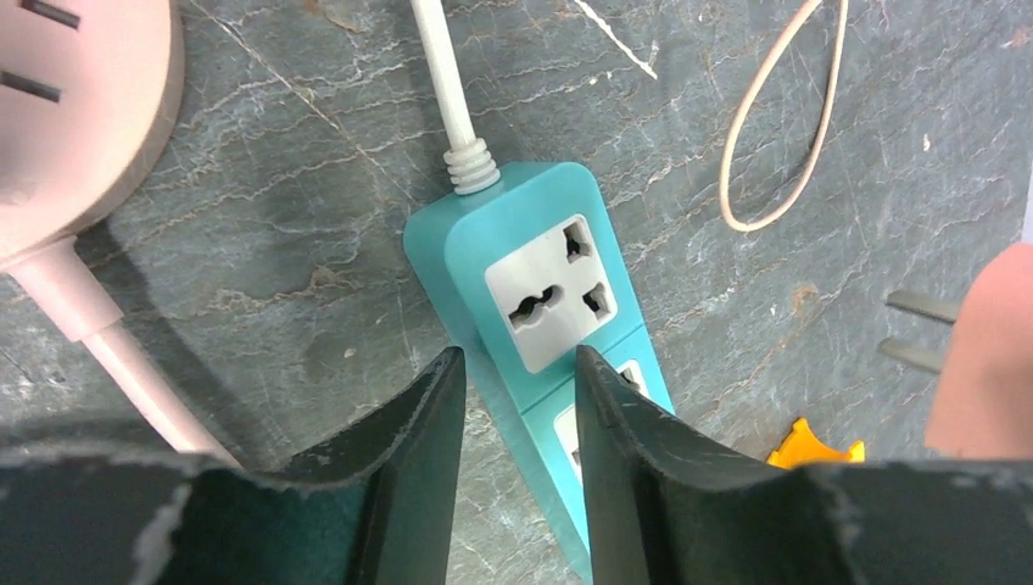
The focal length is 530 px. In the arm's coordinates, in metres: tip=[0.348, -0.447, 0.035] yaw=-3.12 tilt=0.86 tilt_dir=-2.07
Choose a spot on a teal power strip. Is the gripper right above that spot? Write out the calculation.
Teal power strip: pixel (483, 243)
Going straight down, the gripper lands at: (517, 360)
Offset right in the image ≈ -0.014 m
Offset up in the image ≈ 0.034 m
Image right, in the arm's axes = (cos(yaw), sin(yaw)) = (cos(-3.12), sin(-3.12)) = (-1.000, -0.022)
Image up, in the arm's axes = (-sin(yaw), cos(yaw)) = (0.022, -1.000)
Move = offset right · image right + offset up · image up = -0.014 · (-1.000, -0.022) + 0.034 · (0.022, -1.000) = (0.015, -0.034) m
Goal = tip + move = (0.348, -0.447) + (0.015, -0.034) = (0.363, -0.481) m
Length of the move = √(0.015² + (-0.034)²) = 0.037 m
Lined up (within 0.02 m)? 0.037 ≥ 0.02, so no
